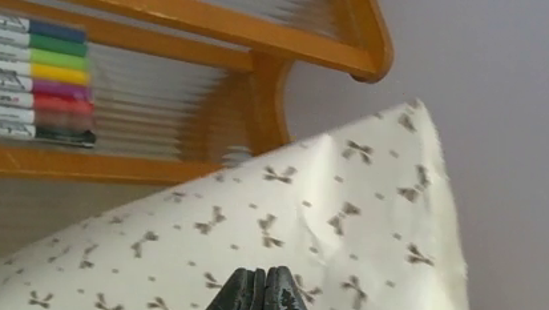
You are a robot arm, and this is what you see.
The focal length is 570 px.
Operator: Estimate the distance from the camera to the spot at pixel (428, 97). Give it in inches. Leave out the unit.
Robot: 21.5
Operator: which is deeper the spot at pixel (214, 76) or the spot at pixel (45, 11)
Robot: spot at pixel (214, 76)
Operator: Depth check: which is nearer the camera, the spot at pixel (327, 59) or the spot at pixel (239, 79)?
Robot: spot at pixel (327, 59)
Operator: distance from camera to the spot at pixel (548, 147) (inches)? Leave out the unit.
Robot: 21.2
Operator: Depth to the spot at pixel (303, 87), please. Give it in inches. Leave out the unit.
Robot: 23.1
